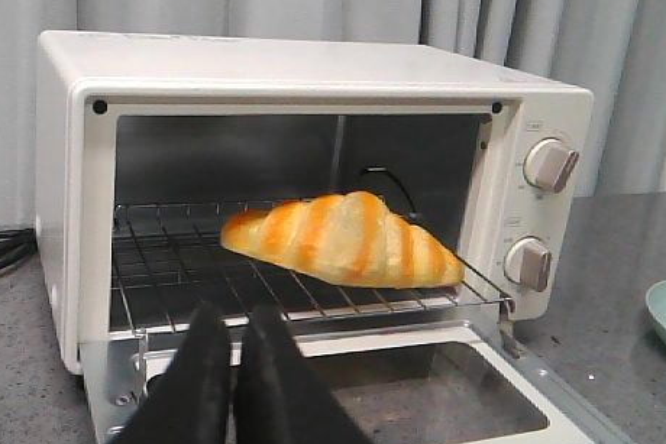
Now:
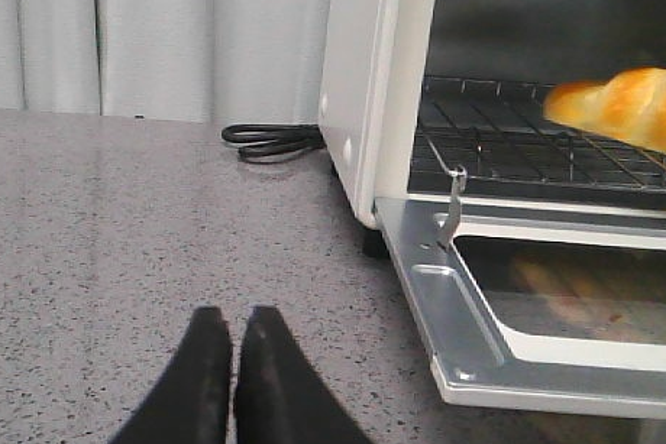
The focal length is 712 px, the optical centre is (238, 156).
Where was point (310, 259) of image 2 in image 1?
[25, 407]
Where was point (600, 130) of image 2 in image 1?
[263, 257]
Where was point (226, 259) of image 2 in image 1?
out of view
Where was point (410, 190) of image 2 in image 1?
[112, 327]
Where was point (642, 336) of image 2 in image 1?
hidden
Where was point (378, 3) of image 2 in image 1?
[65, 178]
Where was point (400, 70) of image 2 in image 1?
[90, 236]
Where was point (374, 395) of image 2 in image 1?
out of view
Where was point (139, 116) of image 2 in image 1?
out of view
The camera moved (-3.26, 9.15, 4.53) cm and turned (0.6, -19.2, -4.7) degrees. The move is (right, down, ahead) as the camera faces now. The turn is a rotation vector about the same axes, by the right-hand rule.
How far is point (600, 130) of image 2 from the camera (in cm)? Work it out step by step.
In image 1: (263, 257)
Lens distortion: small
Without the rotation = (263, 257) rotated by (-0.6, 19.2, 4.7) degrees = (505, 284)
Parallax in y = 284 - 130 = 154 px
Pixels from centre = 284 - 156 = 128 px
Depth = (focal length * move down - pixels from centre * move ahead) / parallax = (712 * 9.15 - 128 * 4.53) / 154 = (6514.8 - 579.84) / 154 = 5934.96 / 154 = 38.5 cm
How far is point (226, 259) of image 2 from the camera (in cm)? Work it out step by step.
In image 1: out of view, so can't triangulate
Depth: about 40.0 cm
